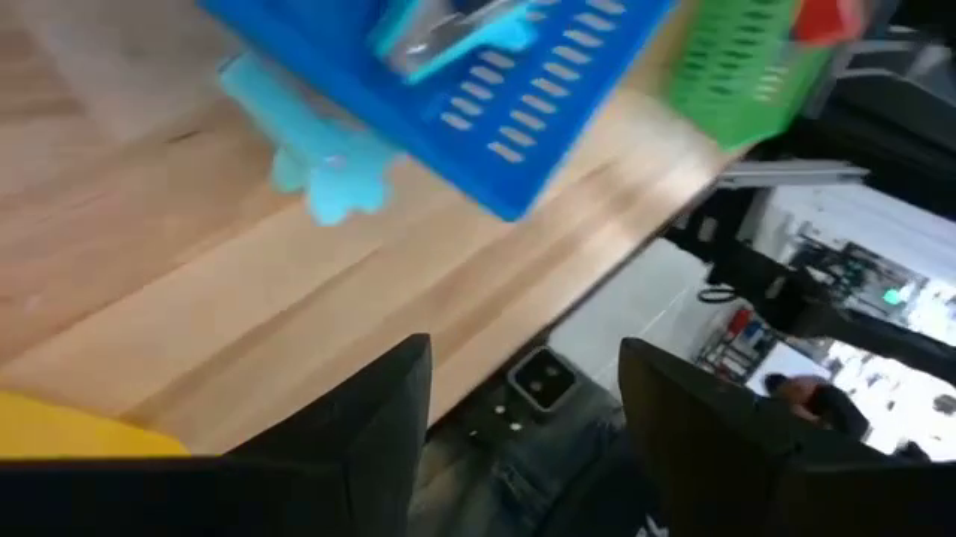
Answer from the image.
Q: So how far away from us is the blue basket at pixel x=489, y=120 in this picture? Answer in a sentence.
A: The depth at the blue basket is 7.5 inches.
Q: What's the vertical misalignment between the gripper heading and the blue basket, seen in the wrist cam? Answer in a sentence.
A: Viewed through the wrist-mounted camera, the blue basket is displaced vertically from the gripper's boresight by 1.9 inches up.
Q: The blue basket sideways from the fingers: how far? Answer in a sentence.
A: The horizontal offset in the image from the tool tip to the blue basket is 0.3 inches to the left.
